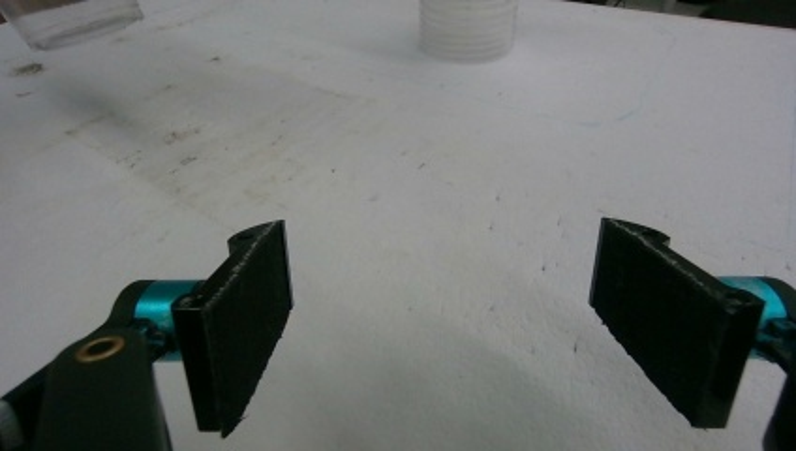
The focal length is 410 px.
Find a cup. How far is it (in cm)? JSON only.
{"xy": [466, 25], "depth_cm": 27.0}
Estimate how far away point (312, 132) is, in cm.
23.3
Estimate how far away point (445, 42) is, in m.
0.283
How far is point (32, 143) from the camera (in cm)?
24.5
